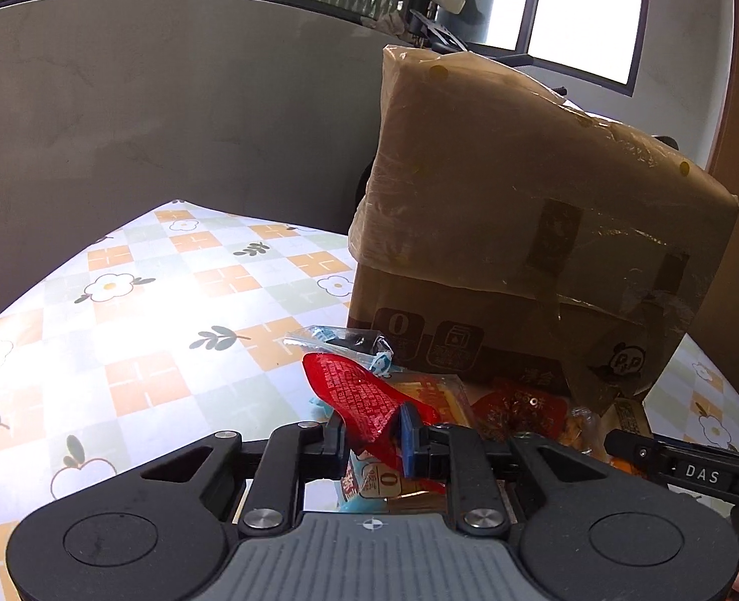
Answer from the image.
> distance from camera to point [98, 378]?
~21.0 centimetres
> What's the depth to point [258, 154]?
~113.2 centimetres
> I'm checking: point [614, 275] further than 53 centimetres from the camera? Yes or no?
No
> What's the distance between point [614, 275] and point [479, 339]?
~10.9 centimetres
